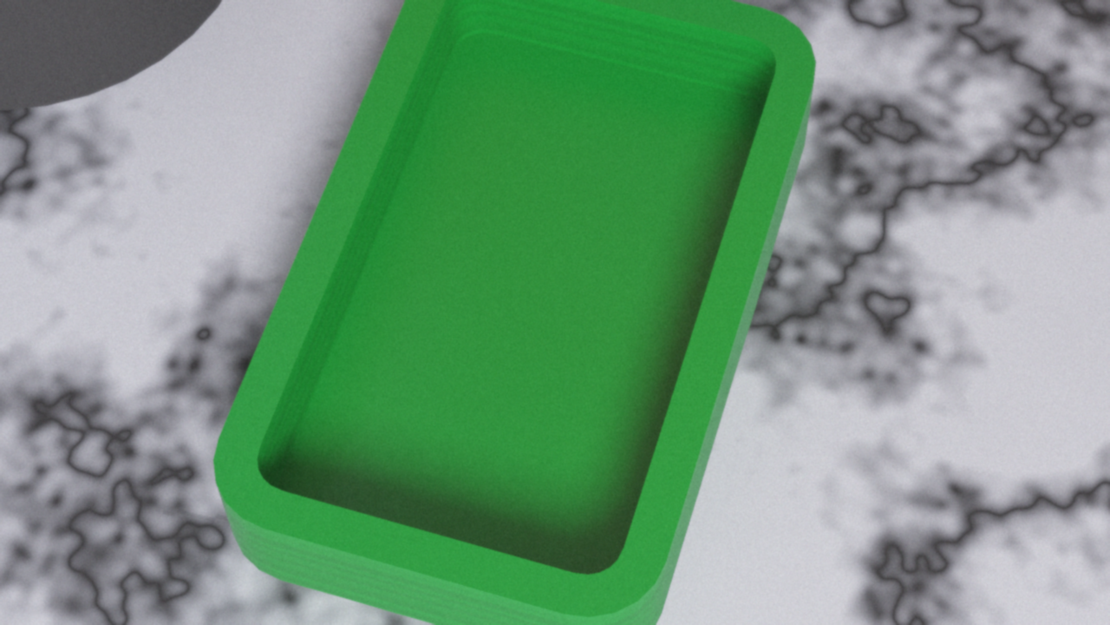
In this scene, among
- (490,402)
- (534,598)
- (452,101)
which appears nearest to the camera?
(534,598)

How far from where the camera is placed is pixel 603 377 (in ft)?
1.25

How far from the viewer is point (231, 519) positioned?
1.170 feet

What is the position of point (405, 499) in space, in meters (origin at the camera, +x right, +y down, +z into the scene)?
(-0.025, 0.031, 0.370)

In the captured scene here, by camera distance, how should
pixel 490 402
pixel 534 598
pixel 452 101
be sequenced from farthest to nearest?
pixel 452 101 → pixel 490 402 → pixel 534 598

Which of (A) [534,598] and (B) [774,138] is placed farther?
(B) [774,138]

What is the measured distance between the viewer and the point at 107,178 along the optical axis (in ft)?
1.33

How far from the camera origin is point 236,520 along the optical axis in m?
0.35

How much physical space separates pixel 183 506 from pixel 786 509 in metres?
0.10

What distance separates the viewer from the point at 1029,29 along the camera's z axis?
1.376 feet

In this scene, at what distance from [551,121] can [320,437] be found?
74mm

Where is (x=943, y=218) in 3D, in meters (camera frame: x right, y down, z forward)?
(0.069, -0.017, 0.399)

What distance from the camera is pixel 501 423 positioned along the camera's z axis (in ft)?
1.24

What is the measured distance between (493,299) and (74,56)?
0.09 m

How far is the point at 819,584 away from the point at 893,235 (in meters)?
0.07

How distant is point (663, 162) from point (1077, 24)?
0.09 metres

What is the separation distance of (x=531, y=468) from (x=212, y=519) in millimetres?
53

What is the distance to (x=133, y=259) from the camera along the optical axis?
0.40 m

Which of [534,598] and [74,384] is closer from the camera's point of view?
[534,598]

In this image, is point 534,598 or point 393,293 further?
point 393,293

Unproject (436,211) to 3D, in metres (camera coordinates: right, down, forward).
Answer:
(-0.021, -0.018, 0.398)

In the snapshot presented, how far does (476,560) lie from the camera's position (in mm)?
346

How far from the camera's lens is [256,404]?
36.0cm
